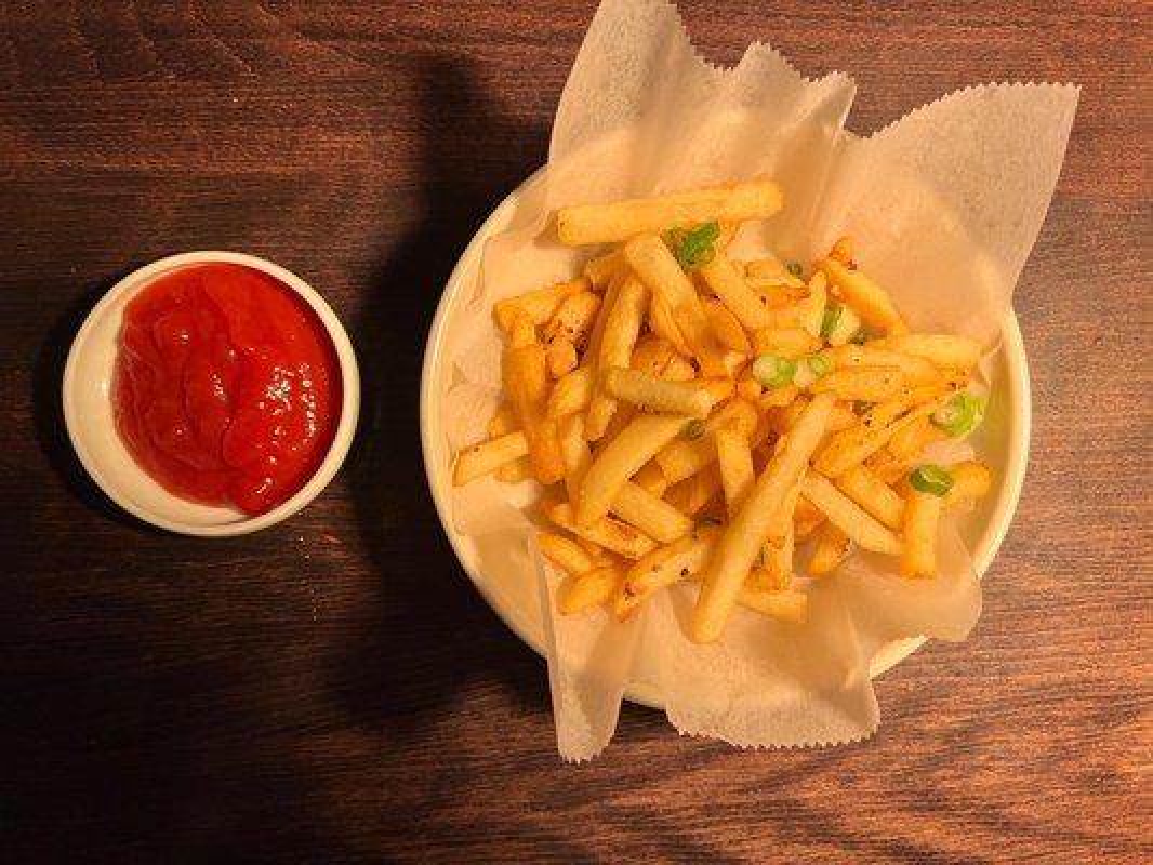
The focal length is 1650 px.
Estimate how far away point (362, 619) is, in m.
0.541
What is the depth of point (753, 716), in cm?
47.4
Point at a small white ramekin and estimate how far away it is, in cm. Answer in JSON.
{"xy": [104, 424], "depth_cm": 50.8}
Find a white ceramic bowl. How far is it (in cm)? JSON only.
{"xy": [515, 569], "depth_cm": 49.0}
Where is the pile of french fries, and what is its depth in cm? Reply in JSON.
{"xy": [723, 416], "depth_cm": 45.5}
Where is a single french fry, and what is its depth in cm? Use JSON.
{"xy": [756, 524], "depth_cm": 44.3}
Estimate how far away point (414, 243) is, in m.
0.547
